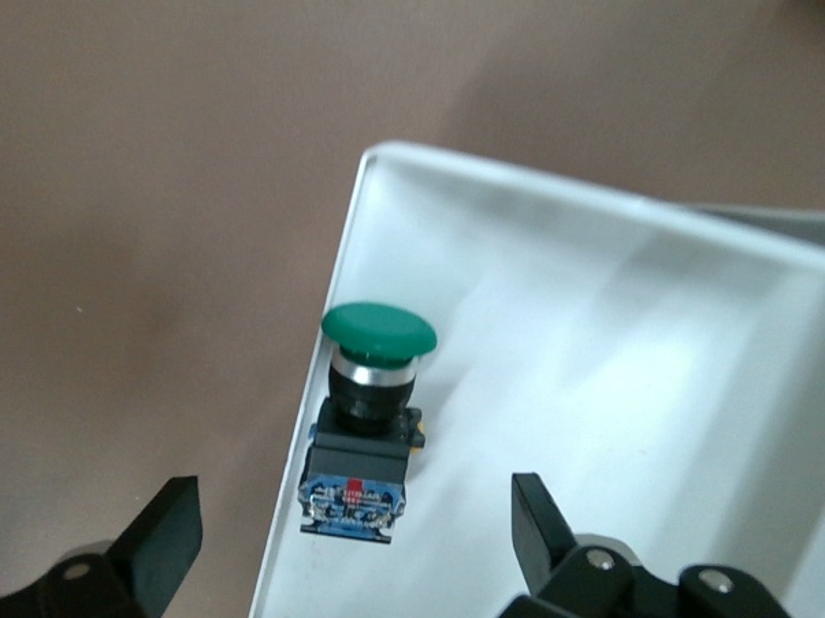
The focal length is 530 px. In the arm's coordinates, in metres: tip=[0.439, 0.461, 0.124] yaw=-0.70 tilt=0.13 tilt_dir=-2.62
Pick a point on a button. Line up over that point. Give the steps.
Button: pixel (367, 413)
Where the gripper would land: (361, 451)
Offset right in the picture ≈ 0.003 m
Offset up in the picture ≈ 0.014 m
Picture right, in the arm's axes = (cos(yaw), sin(yaw)) = (cos(-0.70), sin(-0.70)) = (0.765, -0.644)
Picture up, in the arm's axes = (-sin(yaw), cos(yaw)) = (0.644, 0.765)
Move = offset right × picture right + offset up × picture up = 0.003 × (0.765, -0.644) + 0.014 × (0.644, 0.765) = (0.011, 0.009) m
Goal = tip + move = (0.439, 0.461) + (0.011, 0.009) = (0.450, 0.470) m
Length of the move = √(0.011² + 0.009²) = 0.014 m
Already lined up (within 0.02 m)? 0.014 < 0.02, so yes
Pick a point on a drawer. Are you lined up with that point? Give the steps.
Drawer: pixel (608, 372)
Where the gripper would land: (361, 451)
Offset right in the picture ≈ 0.096 m
Offset up in the picture ≈ 0.016 m
Picture right, in the arm's axes = (cos(yaw), sin(yaw)) = (cos(-0.70), sin(-0.70)) = (0.765, -0.644)
Picture up, in the arm's axes = (-sin(yaw), cos(yaw)) = (0.644, 0.765)
Move = offset right × picture right + offset up × picture up = 0.096 × (0.765, -0.644) + 0.016 × (0.644, 0.765) = (0.084, -0.050) m
Goal = tip + move = (0.439, 0.461) + (0.084, -0.050) = (0.523, 0.411) m
Length of the move = √(0.084² + (-0.050)²) = 0.098 m
Lined up (within 0.02 m)? 0.098 ≥ 0.02, so no
